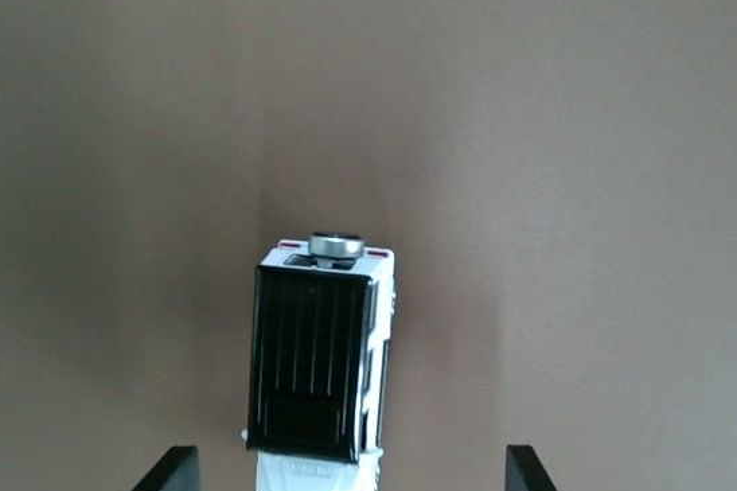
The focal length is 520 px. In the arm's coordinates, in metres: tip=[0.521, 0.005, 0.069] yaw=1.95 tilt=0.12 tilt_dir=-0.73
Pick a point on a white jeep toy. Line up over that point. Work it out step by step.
White jeep toy: at (312, 470)
Spot straight below the gripper: (361, 430)
Offset right in the image ~ -0.020 m
Offset up in the image ~ -0.020 m
Image right, in the arm's axes = (cos(yaw), sin(yaw)) = (cos(1.95), sin(1.95)) = (-0.370, 0.929)
Image up, in the arm's axes = (-sin(yaw), cos(yaw)) = (-0.929, -0.370)
Move = offset right * image right + offset up * image up = -0.020 * (-0.370, 0.929) + (-0.020) * (-0.929, -0.370) = (0.026, -0.011) m
Target = tip + move = (0.521, 0.005) + (0.026, -0.011) = (0.547, -0.006) m
Distance to move = sqrt(0.026**2 + (-0.011)**2) = 0.028 m
Lined up already (within 0.02 m)? 0.028 >= 0.02, so no
